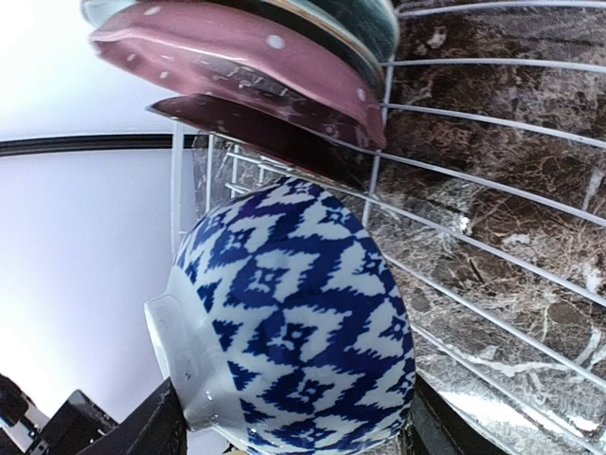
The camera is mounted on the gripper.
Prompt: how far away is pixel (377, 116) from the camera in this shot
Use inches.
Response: 6.1

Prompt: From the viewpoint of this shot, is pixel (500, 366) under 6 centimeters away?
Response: No.

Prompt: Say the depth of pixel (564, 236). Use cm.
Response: 11.8

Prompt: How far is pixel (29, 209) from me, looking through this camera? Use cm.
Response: 57.8

